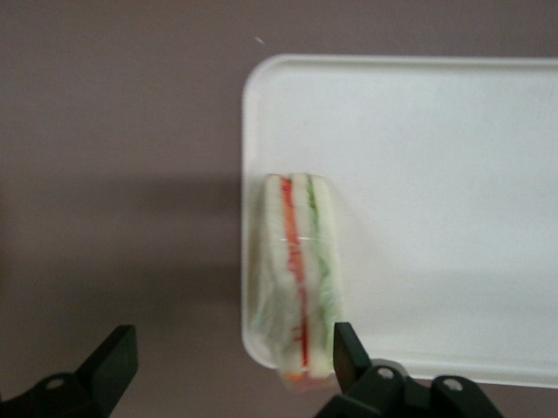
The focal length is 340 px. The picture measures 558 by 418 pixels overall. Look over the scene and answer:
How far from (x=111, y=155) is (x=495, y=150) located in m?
0.317

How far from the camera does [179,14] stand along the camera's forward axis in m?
0.263

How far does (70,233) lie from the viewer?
1.006 ft

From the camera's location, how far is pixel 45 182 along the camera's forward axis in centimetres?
29.8

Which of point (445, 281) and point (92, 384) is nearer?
point (92, 384)

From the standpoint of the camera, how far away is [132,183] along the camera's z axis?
29.3 centimetres

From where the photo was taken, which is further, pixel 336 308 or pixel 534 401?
pixel 534 401

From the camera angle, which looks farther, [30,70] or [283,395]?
[283,395]

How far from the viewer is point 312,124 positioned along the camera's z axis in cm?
27.2

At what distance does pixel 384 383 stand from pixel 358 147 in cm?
20.6

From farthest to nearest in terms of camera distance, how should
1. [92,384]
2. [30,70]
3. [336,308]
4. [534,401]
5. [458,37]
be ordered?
[534,401]
[30,70]
[458,37]
[336,308]
[92,384]

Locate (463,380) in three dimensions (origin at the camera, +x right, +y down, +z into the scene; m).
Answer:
(0.054, 0.050, 0.099)

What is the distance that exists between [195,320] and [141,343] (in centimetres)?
6.0

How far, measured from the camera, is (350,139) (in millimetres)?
272

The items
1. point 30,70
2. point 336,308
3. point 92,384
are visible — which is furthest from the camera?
point 30,70

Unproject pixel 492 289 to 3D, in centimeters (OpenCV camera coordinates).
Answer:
(18.2, 6.6, 28.9)

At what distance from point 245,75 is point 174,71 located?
0.058 meters

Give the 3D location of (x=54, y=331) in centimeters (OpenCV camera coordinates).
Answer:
(-22.2, 11.5, 32.8)

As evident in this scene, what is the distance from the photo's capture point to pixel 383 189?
0.279 meters

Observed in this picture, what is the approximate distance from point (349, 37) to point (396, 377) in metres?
0.244

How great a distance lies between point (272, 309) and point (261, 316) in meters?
0.015

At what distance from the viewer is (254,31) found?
262 millimetres

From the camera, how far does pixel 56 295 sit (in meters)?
0.321
